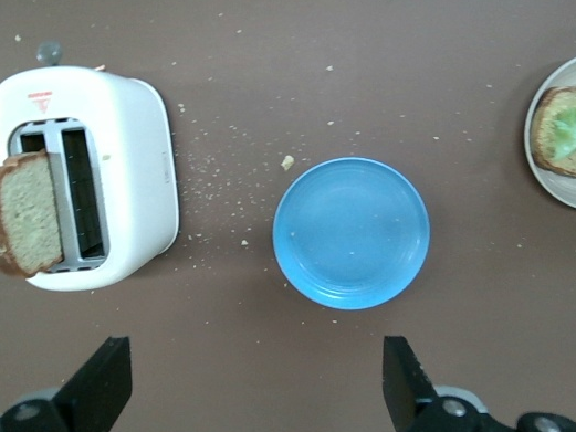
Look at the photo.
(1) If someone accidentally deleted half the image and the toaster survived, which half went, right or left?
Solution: right
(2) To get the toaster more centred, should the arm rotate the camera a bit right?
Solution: no
